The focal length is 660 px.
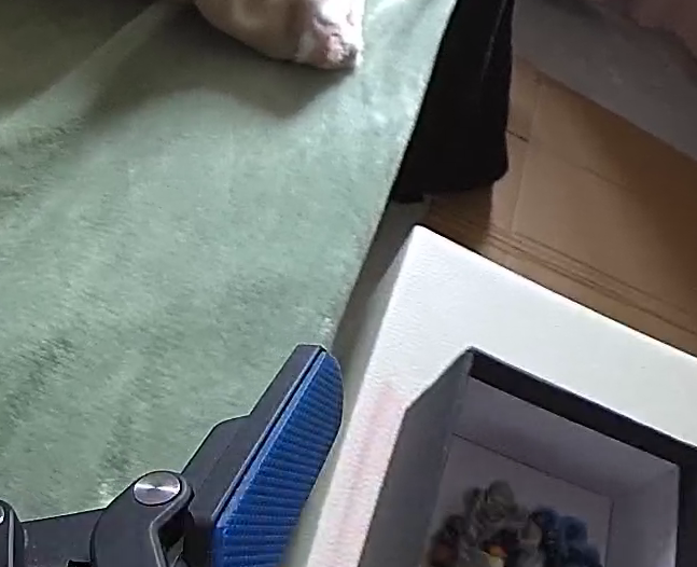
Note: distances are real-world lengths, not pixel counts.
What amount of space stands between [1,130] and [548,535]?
10.70 inches

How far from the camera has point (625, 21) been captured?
146.9 centimetres

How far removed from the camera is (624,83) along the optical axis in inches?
52.17

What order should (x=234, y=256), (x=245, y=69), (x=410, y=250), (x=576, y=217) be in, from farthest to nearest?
(x=576, y=217)
(x=245, y=69)
(x=410, y=250)
(x=234, y=256)

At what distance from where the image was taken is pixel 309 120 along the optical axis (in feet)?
1.104

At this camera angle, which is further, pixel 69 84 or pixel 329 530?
pixel 69 84

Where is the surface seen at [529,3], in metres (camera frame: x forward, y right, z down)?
(1.372, 0.395, -0.636)

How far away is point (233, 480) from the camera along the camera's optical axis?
8.6 cm

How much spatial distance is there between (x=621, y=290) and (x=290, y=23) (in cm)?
80.9

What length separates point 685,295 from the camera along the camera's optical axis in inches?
40.00

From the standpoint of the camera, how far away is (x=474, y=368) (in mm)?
222

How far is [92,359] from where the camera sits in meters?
0.230

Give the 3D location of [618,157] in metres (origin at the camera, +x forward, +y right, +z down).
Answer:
(1.168, 0.511, -0.236)

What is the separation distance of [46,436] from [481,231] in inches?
31.98

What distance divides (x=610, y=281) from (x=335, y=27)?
2.555 feet

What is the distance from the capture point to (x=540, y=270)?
3.115ft

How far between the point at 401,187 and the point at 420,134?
0.115m

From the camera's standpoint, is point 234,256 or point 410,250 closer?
point 234,256

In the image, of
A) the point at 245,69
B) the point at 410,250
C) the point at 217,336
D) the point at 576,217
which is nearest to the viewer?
the point at 217,336

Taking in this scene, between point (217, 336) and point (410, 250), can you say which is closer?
point (217, 336)

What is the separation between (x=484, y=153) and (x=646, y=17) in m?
0.885

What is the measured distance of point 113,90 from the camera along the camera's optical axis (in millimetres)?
294

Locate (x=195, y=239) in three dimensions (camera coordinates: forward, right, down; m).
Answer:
(0.275, -0.065, -0.016)
